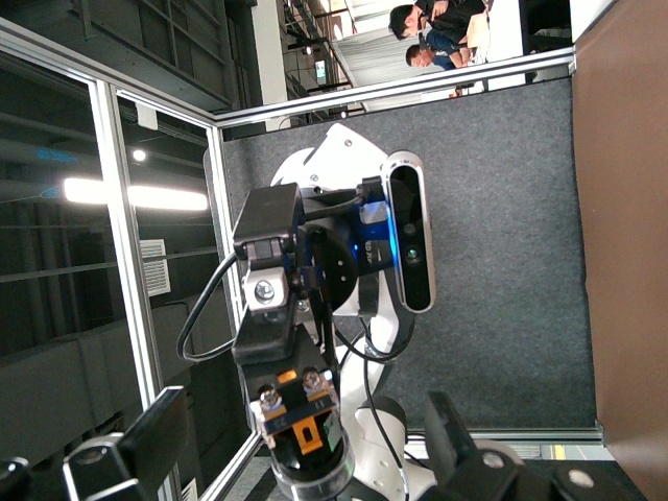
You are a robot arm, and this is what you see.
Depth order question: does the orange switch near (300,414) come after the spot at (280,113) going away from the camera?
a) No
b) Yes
a) No
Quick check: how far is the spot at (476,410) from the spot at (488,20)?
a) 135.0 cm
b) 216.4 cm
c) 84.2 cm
b) 216.4 cm
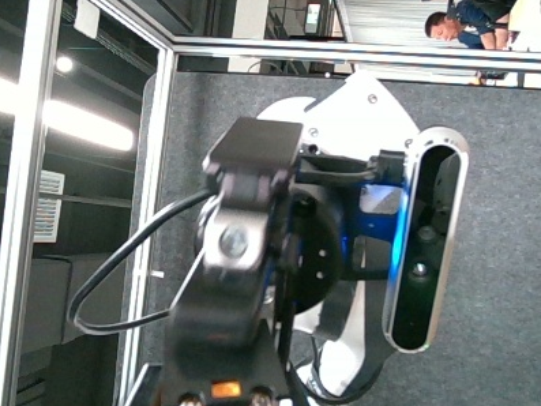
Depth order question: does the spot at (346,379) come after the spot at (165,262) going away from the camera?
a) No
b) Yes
a) No
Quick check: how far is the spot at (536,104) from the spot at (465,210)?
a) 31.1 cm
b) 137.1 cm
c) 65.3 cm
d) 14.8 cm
a) 31.1 cm
